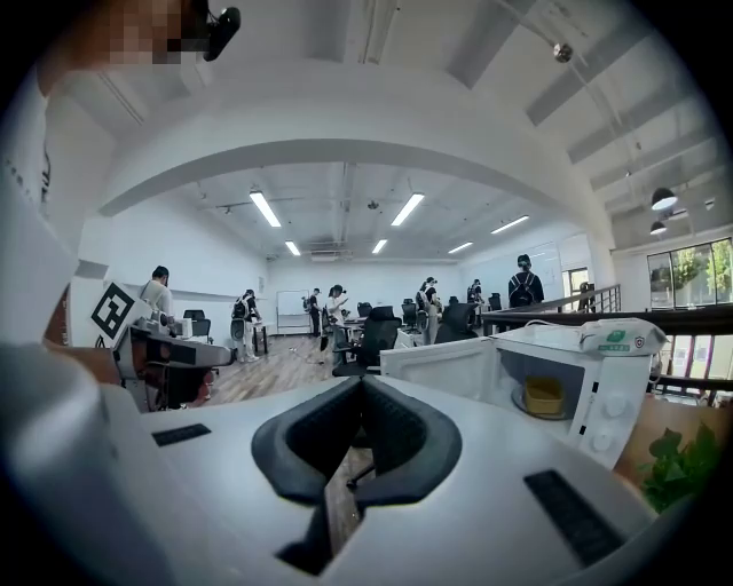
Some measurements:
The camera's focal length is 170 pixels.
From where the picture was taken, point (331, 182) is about 2956 mm away.
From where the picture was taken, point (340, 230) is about 5033 mm away.
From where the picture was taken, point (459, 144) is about 1037 mm away.
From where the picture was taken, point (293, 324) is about 5137 mm away.
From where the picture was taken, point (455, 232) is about 5324 mm away.
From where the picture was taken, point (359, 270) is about 5410 mm away.
